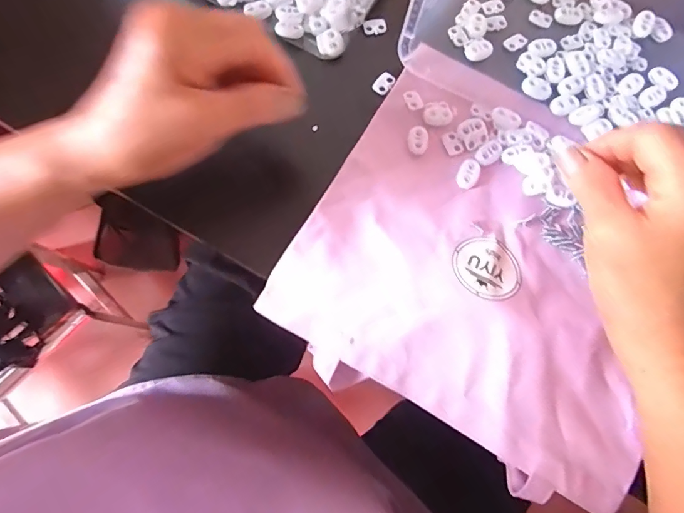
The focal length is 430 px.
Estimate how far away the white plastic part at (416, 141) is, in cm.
31.9
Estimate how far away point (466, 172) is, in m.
0.31
